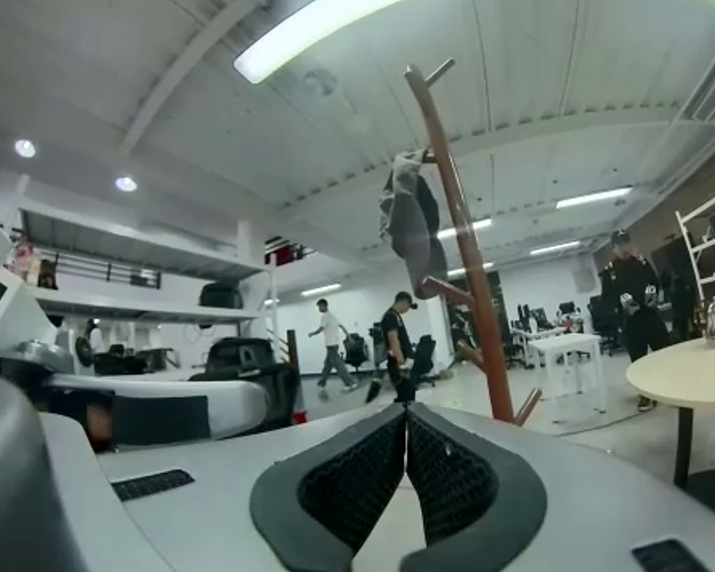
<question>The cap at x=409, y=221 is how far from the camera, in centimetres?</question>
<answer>35.6 centimetres</answer>
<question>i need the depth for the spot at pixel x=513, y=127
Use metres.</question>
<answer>1.684 metres</answer>
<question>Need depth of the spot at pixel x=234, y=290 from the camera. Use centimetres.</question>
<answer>188.1 centimetres</answer>
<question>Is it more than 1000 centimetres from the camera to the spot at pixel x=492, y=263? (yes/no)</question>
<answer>No</answer>
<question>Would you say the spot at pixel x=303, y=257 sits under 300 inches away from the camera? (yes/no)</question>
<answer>Yes</answer>
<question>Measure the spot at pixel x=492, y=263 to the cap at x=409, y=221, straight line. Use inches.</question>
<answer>185.3 inches</answer>
